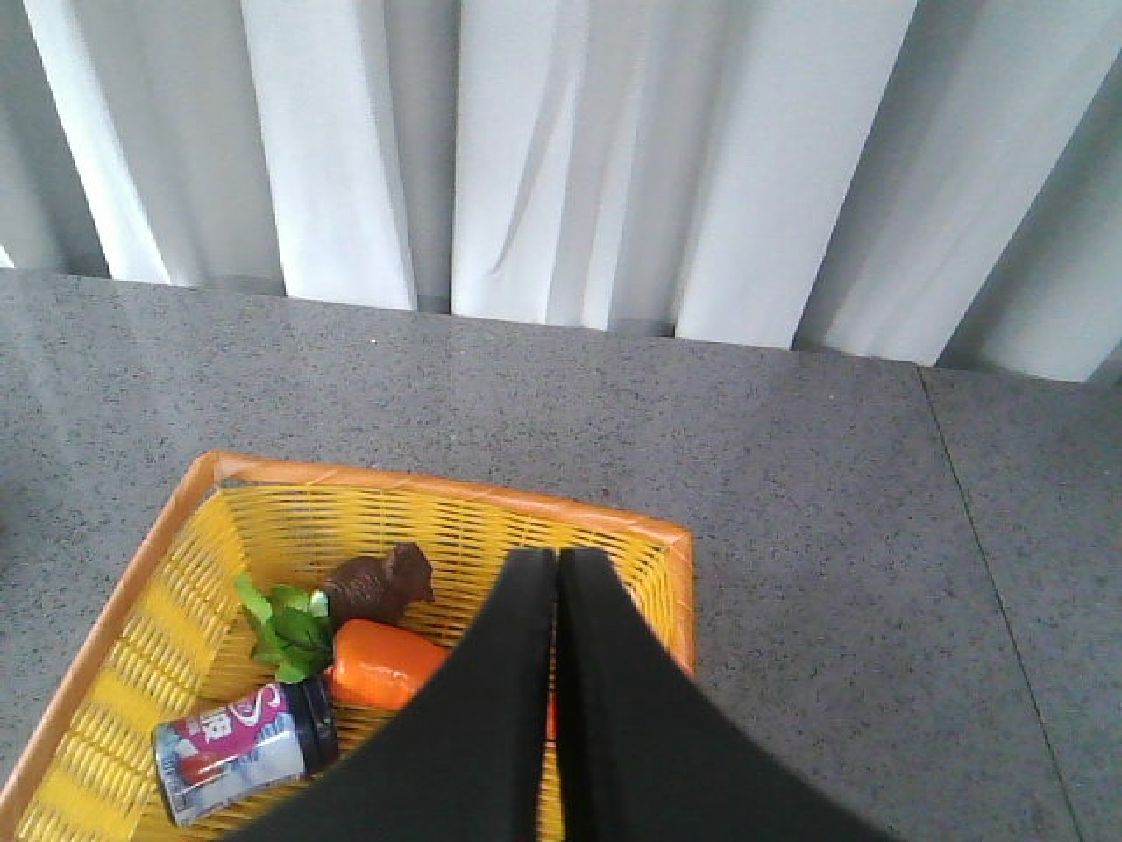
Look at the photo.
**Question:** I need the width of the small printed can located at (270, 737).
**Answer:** About 41 millimetres.

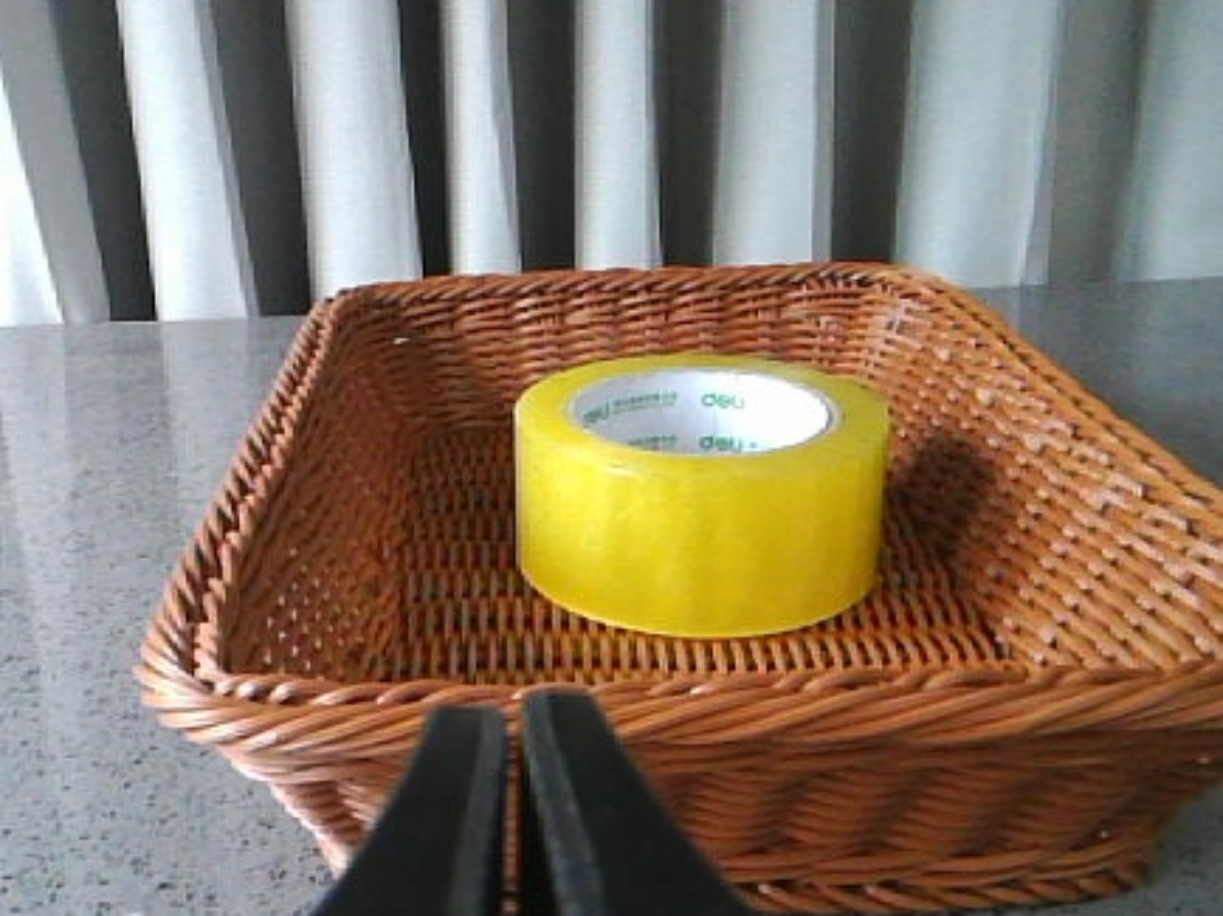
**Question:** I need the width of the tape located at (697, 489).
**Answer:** About 107 millimetres.

